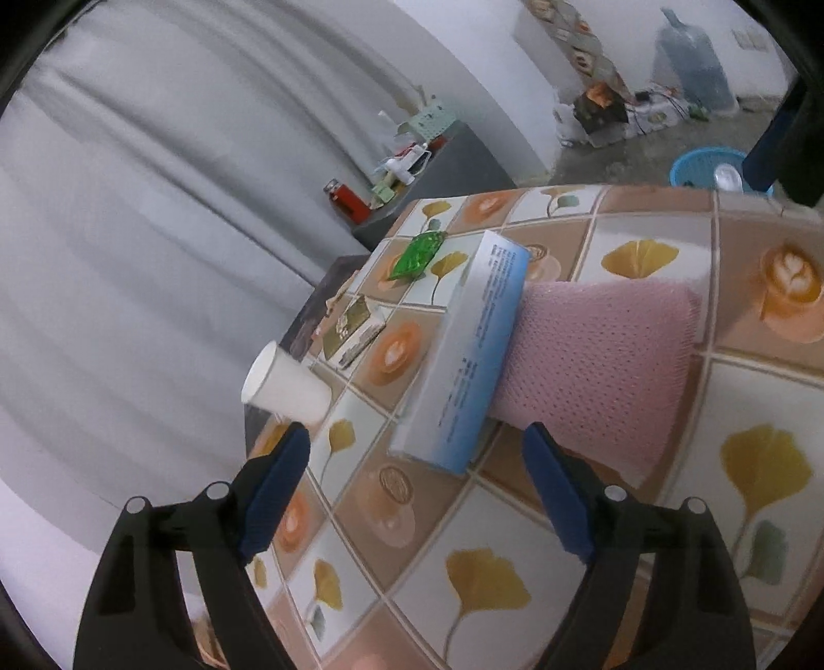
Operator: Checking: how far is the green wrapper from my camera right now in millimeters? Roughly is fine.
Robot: 325
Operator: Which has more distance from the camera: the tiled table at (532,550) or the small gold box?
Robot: small gold box
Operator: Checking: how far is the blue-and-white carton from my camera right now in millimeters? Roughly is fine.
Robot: 133
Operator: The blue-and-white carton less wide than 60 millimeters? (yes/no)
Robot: yes
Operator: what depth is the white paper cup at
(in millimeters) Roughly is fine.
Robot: 303
